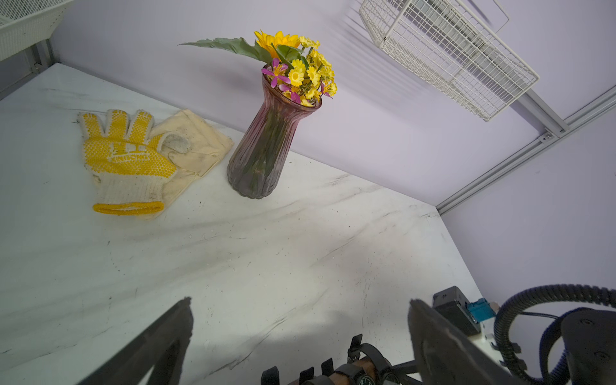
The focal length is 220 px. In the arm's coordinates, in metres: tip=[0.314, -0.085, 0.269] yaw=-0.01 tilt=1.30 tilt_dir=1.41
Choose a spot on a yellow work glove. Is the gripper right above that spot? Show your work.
Yellow work glove: pixel (125, 161)
Going straight down, the gripper lands at: (201, 382)
Gap right in the picture: about -0.193 m
Gap up in the picture: about 0.231 m
Picture right, in the arm's axes = (cos(yaw), sin(yaw)) = (cos(-0.01), sin(-0.01)) = (1.000, -0.010)
Picture up, in the arm's axes = (-sin(yaw), cos(yaw)) = (0.010, 1.000)
Move = gap right * picture right + gap up * picture up = -0.193 * (1.000, -0.010) + 0.231 * (0.010, 1.000) = (-0.191, 0.233) m
Target = tip + move = (0.314, -0.085) + (-0.191, 0.233) = (0.123, 0.148) m
Length of the move = sqrt((-0.191)^2 + 0.233^2) = 0.301 m
Lined up (within 0.02 m)? 0.301 >= 0.02, so no
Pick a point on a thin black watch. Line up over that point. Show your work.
Thin black watch: pixel (351, 371)
Going straight down, the gripper lands at: (201, 382)
Gap right in the picture: about 0.151 m
Gap up in the picture: about 0.009 m
Picture right, in the arm's axes = (cos(yaw), sin(yaw)) = (cos(-0.01), sin(-0.01)) = (1.000, -0.010)
Picture up, in the arm's axes = (-sin(yaw), cos(yaw)) = (0.010, 1.000)
Move = gap right * picture right + gap up * picture up = 0.151 * (1.000, -0.010) + 0.009 * (0.010, 1.000) = (0.151, 0.007) m
Target = tip + move = (0.314, -0.085) + (0.151, 0.007) = (0.465, -0.078) m
Length of the move = sqrt(0.151^2 + 0.007^2) = 0.151 m
Lined up before moving (within 0.02 m)? 0.151 >= 0.02, so no
